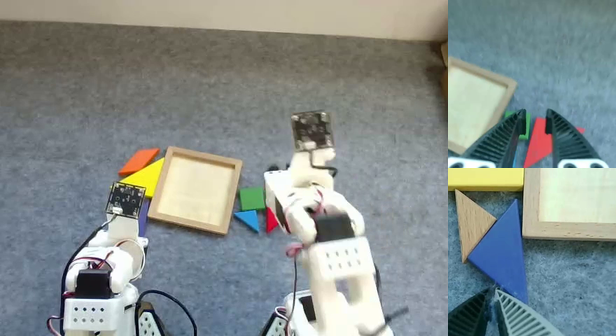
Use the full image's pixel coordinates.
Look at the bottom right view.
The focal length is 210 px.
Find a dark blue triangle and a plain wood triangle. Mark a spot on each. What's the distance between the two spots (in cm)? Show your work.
Dark blue triangle: pixel (501, 253), depth ≈ 12.7 cm
Plain wood triangle: pixel (473, 222), depth ≈ 13.0 cm
Difference in the image plane ≈ 2.6 cm
Depth difference = 13.0 − 12.7 = 0.3 cm
Total distance = √(difference in the image plane² + depth difference²) = √(2.6² + 0.3²) = 2.6 cm
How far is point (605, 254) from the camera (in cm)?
12.9
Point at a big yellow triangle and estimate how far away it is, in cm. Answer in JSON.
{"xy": [482, 169], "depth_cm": 13.2}
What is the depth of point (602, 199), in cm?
12.9
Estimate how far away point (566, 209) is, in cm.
13.0
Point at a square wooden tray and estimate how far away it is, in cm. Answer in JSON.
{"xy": [579, 230], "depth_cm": 12.3}
